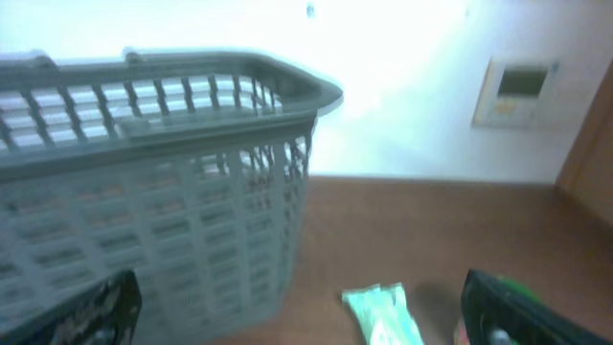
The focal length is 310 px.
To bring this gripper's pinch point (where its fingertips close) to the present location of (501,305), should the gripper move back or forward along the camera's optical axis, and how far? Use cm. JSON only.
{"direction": "back", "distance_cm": 2.2}

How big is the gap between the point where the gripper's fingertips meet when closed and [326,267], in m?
0.378

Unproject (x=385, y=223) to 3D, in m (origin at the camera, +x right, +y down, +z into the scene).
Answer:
(0.144, 0.092, 0.549)

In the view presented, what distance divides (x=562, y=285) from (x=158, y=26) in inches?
30.77

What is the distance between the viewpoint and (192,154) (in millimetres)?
199

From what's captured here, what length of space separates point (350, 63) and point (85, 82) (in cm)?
42.6

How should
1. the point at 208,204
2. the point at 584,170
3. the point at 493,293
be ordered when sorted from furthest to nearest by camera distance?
1. the point at 584,170
2. the point at 208,204
3. the point at 493,293

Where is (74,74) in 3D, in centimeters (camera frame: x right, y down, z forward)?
(-29.3, -12.4, 39.3)

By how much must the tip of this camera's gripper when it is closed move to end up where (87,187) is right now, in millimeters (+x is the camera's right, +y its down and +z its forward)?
(-131, -25, 93)

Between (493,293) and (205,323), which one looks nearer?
(493,293)

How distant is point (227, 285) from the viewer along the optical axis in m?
0.295

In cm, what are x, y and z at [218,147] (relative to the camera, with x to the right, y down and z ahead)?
(-5.4, -1.6, 19.8)

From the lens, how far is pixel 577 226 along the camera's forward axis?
1.822 feet

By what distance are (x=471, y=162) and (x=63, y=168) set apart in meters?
0.707

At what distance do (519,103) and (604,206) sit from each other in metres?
0.250

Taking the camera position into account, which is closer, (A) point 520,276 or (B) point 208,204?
(B) point 208,204

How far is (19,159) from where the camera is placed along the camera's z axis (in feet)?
0.530

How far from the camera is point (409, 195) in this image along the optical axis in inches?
24.79

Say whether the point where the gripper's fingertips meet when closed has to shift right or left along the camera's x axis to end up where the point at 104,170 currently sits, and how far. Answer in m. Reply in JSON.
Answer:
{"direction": "left", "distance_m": 0.119}

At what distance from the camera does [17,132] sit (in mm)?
388

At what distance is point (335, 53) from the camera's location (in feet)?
1.902

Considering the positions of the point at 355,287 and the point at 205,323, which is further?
the point at 355,287

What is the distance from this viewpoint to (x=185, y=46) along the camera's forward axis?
588mm

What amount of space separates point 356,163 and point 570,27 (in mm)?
447

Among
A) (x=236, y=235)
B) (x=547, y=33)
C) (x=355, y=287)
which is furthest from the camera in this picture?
(x=547, y=33)

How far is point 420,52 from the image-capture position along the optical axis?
1.876 feet

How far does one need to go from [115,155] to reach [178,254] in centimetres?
10.1
